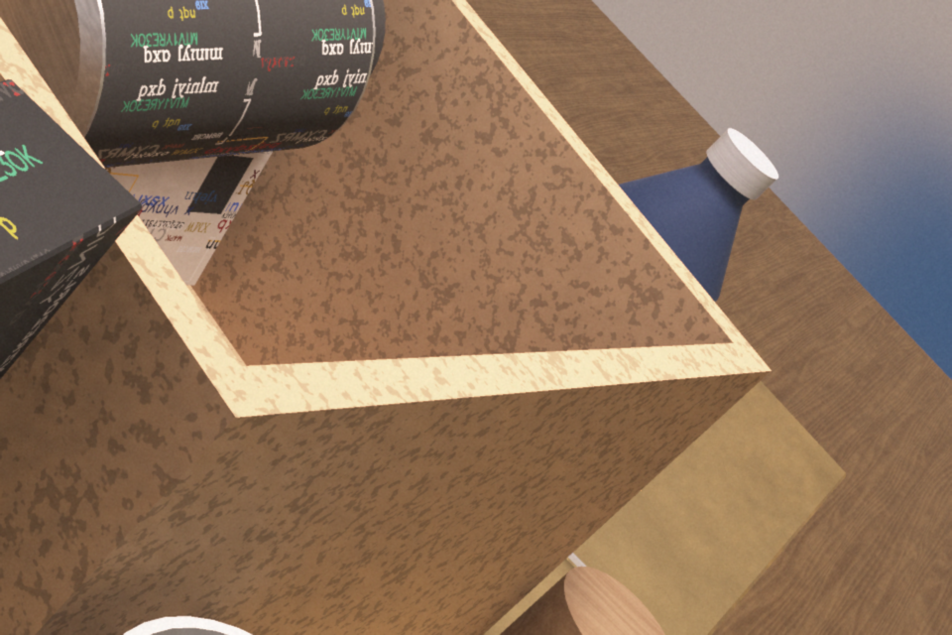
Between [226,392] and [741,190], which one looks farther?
[741,190]

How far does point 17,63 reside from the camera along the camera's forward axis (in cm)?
39.5

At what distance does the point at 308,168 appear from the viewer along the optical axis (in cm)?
69.7

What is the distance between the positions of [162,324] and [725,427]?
0.724m

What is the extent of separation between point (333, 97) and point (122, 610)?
180 mm

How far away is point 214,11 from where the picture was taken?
472 millimetres

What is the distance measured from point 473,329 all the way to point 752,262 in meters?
3.787

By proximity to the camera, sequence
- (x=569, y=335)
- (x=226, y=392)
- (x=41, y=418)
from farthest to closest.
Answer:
1. (x=569, y=335)
2. (x=41, y=418)
3. (x=226, y=392)

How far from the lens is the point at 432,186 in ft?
2.191

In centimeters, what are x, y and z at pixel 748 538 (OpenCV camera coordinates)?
(14.9, 12.1, 95.5)

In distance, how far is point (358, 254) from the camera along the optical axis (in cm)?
68.6

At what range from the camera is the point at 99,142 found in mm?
462

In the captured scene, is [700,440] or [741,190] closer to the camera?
[741,190]

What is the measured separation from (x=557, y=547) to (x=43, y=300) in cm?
31.2

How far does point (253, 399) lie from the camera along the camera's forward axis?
36.4 centimetres

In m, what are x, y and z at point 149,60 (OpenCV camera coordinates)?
(-0.085, -0.067, 0.456)

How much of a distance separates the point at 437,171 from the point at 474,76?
0.126 ft

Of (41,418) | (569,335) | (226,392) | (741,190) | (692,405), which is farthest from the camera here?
(741,190)

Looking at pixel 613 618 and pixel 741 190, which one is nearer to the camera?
pixel 613 618

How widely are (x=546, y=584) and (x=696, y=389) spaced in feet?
0.723

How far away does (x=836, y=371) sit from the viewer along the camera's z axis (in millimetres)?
4214

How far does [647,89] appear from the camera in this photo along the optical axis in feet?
15.994

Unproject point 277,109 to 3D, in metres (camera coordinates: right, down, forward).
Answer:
(-0.057, -0.060, 0.503)
